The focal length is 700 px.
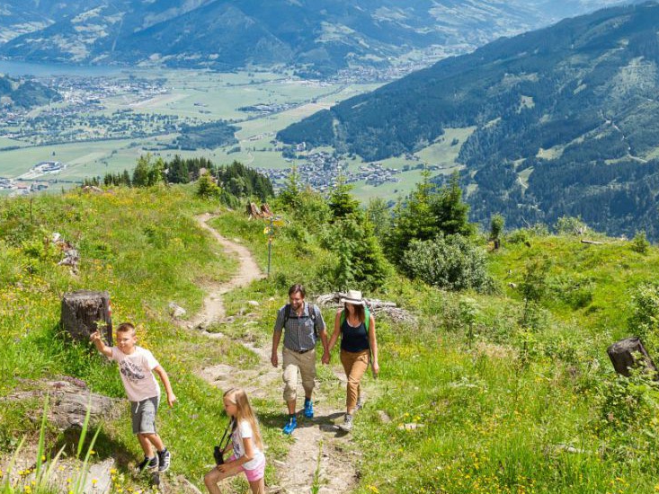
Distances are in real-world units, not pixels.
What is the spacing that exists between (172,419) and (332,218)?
2756 cm

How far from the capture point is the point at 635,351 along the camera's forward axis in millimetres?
12400

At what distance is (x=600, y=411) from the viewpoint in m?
10.3

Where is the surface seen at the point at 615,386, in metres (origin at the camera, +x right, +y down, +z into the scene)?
(4.02, 1.99, 10.40)

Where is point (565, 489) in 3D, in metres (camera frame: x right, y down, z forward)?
(2.45, 2.55, 7.65)

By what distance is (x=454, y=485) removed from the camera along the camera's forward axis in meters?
8.10

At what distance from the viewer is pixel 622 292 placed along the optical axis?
107 ft

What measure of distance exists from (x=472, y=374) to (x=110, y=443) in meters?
6.97

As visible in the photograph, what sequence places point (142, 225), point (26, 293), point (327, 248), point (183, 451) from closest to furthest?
1. point (183, 451)
2. point (26, 293)
3. point (142, 225)
4. point (327, 248)

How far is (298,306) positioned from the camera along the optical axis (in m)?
10.2

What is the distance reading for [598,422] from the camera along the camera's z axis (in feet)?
32.6

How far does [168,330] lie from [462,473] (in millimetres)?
8586

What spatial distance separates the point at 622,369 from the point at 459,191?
2329 cm

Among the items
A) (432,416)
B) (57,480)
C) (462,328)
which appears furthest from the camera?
(462,328)

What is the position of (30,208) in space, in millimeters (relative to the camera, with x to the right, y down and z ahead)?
(-10661, -1362, 23968)

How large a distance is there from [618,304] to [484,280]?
5828mm

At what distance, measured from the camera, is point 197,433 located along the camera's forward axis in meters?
9.23

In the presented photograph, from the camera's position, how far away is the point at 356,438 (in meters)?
10.4

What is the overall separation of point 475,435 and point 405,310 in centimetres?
1035

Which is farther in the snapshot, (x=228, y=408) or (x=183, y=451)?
(x=183, y=451)

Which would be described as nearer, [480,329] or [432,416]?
[432,416]

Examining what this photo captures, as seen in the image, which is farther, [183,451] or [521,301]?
[521,301]

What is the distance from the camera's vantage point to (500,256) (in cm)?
4477
